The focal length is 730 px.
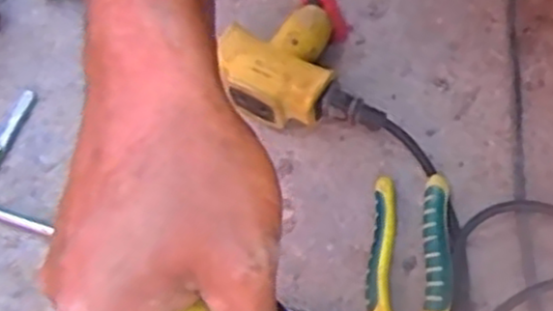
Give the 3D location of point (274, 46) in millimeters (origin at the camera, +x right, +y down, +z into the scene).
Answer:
(0, -75, 513)

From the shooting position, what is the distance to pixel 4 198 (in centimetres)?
53.9

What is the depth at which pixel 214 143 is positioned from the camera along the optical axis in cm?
24.5

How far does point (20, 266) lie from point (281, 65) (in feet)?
0.719

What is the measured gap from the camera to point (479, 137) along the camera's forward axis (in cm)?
50.4

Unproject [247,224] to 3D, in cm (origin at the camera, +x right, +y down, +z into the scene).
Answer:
(-0.9, 2.3, 24.6)

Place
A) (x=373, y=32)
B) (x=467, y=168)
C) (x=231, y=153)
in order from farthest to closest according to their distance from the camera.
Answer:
(x=373, y=32), (x=467, y=168), (x=231, y=153)

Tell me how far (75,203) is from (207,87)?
5.8cm

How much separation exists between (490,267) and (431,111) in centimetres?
12.3

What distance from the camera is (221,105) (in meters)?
0.252

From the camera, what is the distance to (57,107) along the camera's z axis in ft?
1.855

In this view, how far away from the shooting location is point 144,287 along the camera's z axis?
0.242 metres

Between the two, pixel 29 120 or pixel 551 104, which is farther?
pixel 29 120

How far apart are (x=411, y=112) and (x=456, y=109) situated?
33 mm

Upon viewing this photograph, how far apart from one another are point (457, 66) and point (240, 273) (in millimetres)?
337

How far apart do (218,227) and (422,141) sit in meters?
0.298

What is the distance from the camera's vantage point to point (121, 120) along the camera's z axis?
0.820 feet

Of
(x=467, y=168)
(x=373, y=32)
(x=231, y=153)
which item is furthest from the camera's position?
(x=373, y=32)

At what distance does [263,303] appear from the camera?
9.92 inches

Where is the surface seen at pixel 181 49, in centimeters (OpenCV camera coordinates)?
(-3.0, -3.5, 25.1)

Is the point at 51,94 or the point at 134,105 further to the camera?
the point at 51,94

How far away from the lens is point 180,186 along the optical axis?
0.790 feet

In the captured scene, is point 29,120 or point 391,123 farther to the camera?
point 29,120
